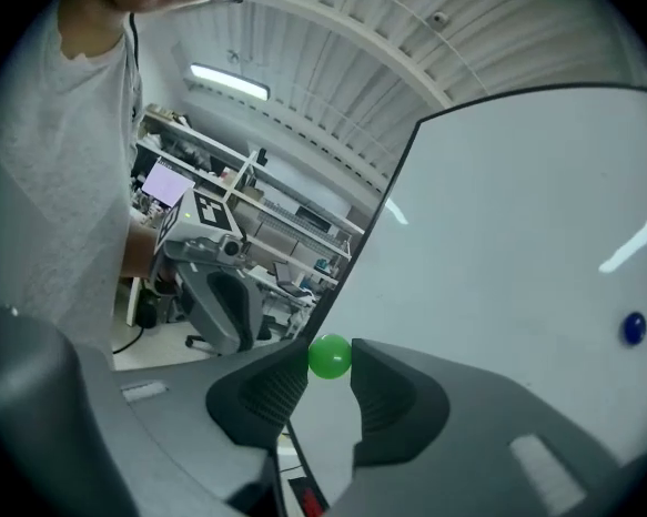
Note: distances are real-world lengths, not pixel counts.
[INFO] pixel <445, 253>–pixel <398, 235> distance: 11.7 cm
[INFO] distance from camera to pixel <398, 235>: 33.8 cm
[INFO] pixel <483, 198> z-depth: 21.3 cm
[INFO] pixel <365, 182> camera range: 259.8 cm
